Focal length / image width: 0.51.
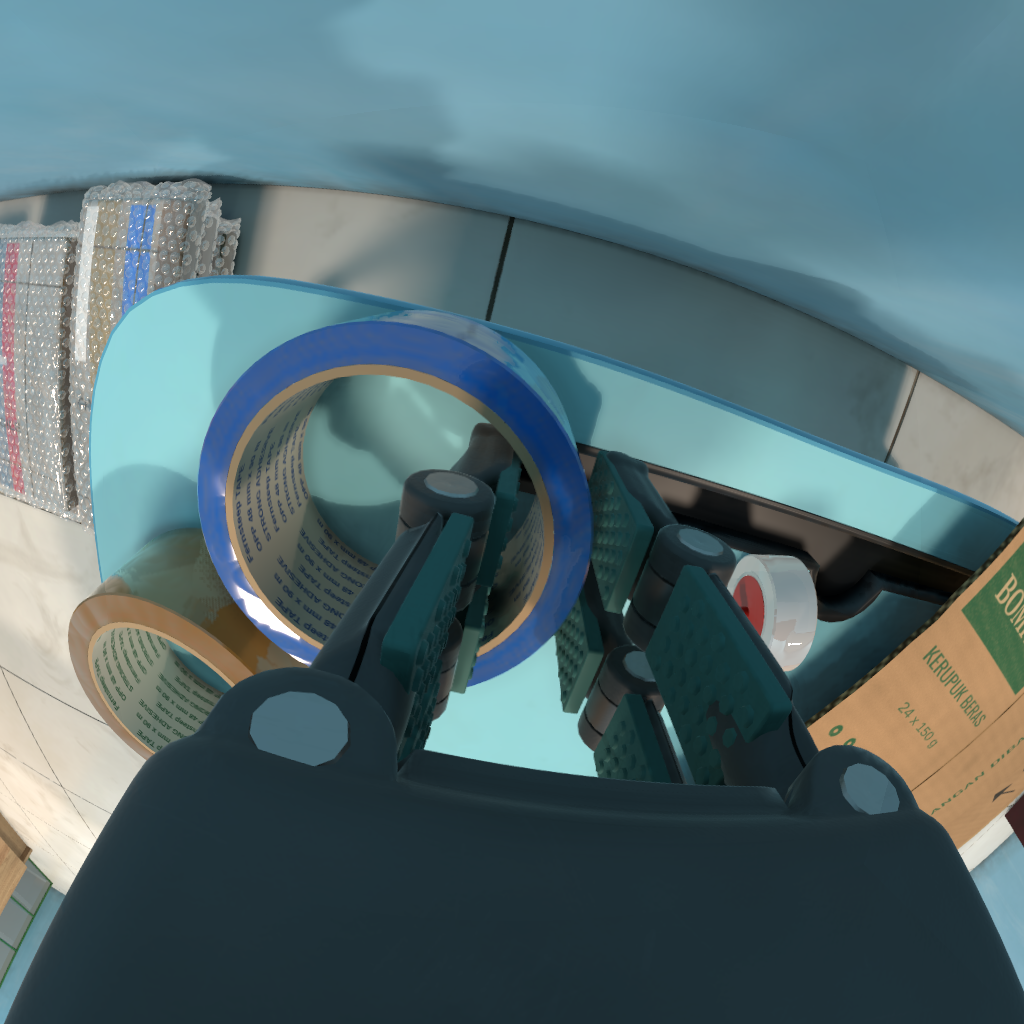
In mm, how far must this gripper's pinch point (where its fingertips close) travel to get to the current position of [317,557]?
72

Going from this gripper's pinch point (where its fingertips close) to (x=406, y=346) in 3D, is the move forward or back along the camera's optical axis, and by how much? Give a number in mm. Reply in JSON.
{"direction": "back", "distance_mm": 30}

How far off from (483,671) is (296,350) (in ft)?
0.298

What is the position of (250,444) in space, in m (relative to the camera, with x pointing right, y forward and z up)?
(-0.061, 0.111, 0.016)

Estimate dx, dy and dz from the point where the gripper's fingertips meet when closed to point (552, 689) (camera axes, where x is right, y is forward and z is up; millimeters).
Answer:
(9, 68, -59)

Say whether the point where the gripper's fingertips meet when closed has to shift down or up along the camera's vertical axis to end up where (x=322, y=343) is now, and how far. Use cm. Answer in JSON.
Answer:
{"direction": "up", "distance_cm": 4.5}

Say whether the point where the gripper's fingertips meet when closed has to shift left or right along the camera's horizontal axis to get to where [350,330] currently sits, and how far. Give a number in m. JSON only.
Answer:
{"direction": "left", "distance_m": 0.039}

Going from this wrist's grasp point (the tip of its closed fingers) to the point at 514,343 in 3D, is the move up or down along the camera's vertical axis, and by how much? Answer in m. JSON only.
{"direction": "up", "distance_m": 0.058}

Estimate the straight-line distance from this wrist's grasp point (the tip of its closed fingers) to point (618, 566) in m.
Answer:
0.032

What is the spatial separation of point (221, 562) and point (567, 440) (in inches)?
3.64

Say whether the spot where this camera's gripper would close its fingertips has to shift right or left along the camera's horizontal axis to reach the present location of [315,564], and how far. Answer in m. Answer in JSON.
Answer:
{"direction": "left", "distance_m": 0.067}

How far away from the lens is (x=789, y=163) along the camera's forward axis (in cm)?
9.7

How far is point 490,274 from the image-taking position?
36.8 centimetres

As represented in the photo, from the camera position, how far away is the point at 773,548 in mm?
172

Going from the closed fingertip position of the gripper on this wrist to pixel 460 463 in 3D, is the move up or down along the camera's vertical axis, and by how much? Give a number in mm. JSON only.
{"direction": "up", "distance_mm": 20}

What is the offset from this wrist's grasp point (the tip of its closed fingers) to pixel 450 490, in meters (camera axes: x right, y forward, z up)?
(-0.017, -0.044, 0.014)

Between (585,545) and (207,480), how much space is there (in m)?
0.092

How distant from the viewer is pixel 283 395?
0.103 m

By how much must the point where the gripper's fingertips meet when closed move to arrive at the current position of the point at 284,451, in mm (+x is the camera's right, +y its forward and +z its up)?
(-73, 12, 28)

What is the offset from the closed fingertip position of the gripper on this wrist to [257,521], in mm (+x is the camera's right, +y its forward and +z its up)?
(-75, 0, 8)
